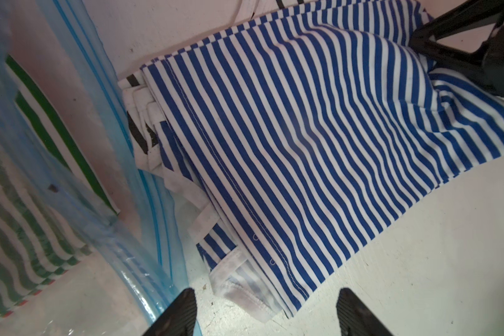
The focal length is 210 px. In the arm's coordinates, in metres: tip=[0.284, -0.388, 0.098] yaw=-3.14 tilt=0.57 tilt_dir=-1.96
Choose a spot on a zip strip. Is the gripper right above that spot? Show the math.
Zip strip: at (156, 209)
Spot straight below the gripper: (244, 262)
Error right in the image ≈ -0.065 m
Error up in the image ≈ 0.036 m
Image right, in the arm's axes = (cos(yaw), sin(yaw)) = (cos(-3.14), sin(-3.14)) = (-1.000, -0.002)
Image up, in the arm's axes = (-sin(yaw), cos(yaw)) = (0.002, -1.000)
Move = error right × image right + error up × image up = -0.065 × (-1.000, -0.002) + 0.036 × (0.002, -1.000) = (0.065, -0.036) m
Target = tip + move = (0.284, -0.388) + (0.065, -0.036) = (0.349, -0.424) m
Distance to move = √(0.065² + (-0.036)²) = 0.074 m
Lined up (within 0.02 m)? 0.074 ≥ 0.02, so no
